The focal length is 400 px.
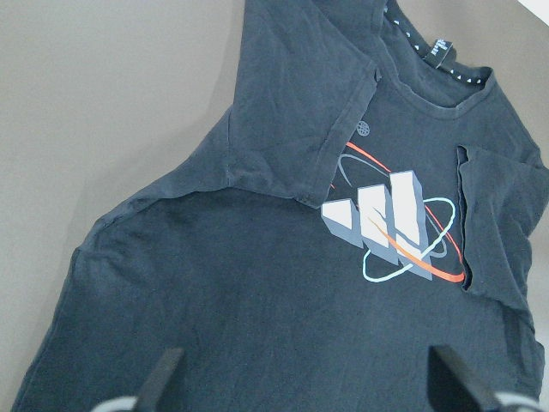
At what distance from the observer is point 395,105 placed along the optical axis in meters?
0.484

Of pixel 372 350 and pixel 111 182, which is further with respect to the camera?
pixel 372 350

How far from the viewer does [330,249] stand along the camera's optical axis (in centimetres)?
40.3

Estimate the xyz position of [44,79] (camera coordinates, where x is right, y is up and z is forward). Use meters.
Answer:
(-0.186, 0.104, 0.321)

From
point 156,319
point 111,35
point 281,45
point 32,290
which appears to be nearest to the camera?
point 32,290

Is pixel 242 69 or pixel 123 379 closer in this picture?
pixel 123 379

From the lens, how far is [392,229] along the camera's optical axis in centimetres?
44.5

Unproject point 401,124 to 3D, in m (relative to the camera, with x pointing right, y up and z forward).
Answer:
(0.153, 0.102, 0.483)

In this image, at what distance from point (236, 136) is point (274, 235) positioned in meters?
0.100

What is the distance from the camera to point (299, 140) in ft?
1.348

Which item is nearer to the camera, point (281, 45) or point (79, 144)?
point (79, 144)

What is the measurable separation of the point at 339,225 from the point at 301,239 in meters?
0.048

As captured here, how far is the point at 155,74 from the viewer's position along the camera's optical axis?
364 millimetres

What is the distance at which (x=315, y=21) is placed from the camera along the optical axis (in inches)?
17.75

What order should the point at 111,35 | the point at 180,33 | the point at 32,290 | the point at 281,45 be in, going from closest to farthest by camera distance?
the point at 32,290
the point at 111,35
the point at 180,33
the point at 281,45

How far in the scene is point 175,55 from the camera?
0.376m

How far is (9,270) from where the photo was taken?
28.2cm

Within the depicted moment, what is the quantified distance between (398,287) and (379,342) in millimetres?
63

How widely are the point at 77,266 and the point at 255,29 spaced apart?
0.289m

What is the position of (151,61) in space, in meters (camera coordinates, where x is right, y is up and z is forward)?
(-0.113, 0.134, 0.365)

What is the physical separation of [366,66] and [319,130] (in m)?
0.117

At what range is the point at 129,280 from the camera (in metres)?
0.309

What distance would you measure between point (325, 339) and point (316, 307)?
0.102 ft
